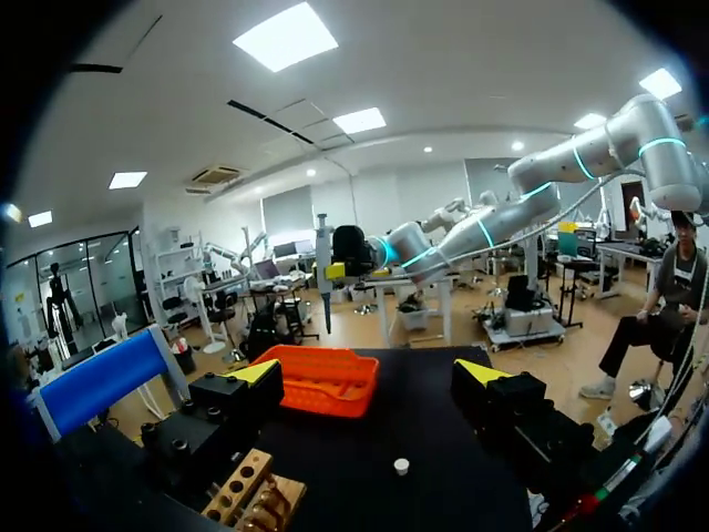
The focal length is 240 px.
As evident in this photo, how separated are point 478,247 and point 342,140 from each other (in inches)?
136.12

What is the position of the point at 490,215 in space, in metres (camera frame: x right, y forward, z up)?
(0.314, 0.519, 0.156)

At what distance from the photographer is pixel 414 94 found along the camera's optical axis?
6.570 feet

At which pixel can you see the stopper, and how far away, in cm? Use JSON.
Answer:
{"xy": [401, 467], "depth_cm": 25.9}

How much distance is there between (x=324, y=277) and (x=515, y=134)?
13.466 ft

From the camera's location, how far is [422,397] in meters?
0.447

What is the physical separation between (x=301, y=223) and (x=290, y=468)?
5.840 meters

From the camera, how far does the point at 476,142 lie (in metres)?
3.296

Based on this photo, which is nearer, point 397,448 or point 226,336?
point 397,448

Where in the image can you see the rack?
(246,494)

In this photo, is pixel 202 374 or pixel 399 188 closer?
pixel 202 374

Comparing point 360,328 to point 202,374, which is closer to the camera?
point 202,374

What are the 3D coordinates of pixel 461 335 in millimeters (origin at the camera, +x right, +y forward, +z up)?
(975, 2206, -586)

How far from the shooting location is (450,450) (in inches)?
11.45

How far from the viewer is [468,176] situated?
446.5 centimetres

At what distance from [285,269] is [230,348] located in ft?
10.974

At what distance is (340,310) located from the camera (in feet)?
11.475

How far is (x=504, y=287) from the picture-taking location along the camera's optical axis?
10.971 ft

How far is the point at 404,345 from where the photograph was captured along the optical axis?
2.156 meters
